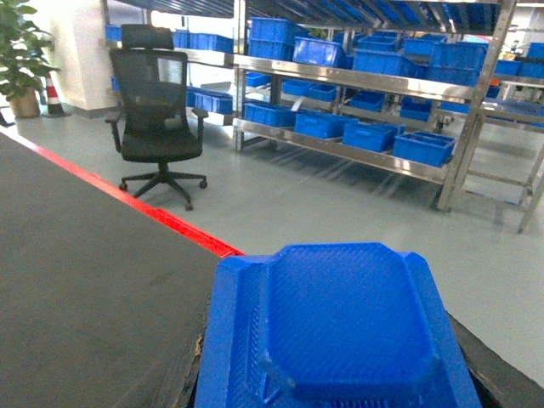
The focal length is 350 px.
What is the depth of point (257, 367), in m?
0.061
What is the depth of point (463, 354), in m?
0.067
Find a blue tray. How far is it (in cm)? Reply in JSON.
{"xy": [284, 348], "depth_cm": 6.2}
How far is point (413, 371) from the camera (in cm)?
6.0
